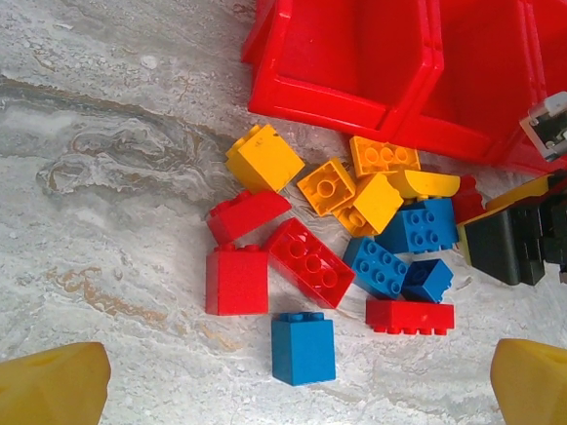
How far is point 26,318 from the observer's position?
0.690 ft

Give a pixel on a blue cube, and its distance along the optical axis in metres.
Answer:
(303,347), 0.240 metres

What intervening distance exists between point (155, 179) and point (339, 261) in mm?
138

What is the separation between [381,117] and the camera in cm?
29.4

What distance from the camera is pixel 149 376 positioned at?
22.9cm

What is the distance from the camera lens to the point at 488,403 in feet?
1.10

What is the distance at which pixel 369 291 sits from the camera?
0.985ft

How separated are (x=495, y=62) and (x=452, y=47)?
0.208 ft

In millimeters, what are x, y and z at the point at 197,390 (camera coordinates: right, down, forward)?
(-54, 112, 239)

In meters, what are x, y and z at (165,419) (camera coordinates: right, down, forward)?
(-0.071, 0.125, 0.228)

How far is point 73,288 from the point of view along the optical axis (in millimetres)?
222

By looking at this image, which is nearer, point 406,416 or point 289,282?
point 289,282

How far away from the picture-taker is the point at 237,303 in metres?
0.23

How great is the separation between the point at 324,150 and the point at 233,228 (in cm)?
11.8

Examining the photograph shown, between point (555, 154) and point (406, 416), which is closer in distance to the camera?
point (555, 154)

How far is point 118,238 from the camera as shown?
238 mm

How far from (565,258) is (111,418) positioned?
11.90 inches

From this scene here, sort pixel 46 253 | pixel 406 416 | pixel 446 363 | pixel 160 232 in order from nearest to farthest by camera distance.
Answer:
pixel 46 253 → pixel 160 232 → pixel 406 416 → pixel 446 363
